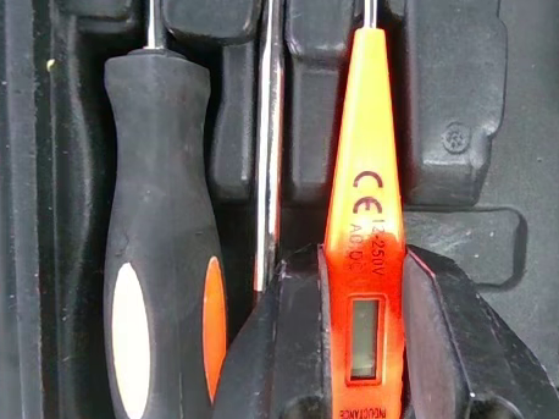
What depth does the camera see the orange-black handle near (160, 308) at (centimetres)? 8.7
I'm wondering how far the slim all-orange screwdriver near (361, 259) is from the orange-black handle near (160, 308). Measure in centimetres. 3.8
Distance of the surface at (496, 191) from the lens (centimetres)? 10.6
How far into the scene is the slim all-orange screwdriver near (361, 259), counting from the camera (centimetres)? 9.1
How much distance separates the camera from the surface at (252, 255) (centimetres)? 10.0
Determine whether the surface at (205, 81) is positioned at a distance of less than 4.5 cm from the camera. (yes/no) no
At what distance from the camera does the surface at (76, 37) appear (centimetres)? 9.1
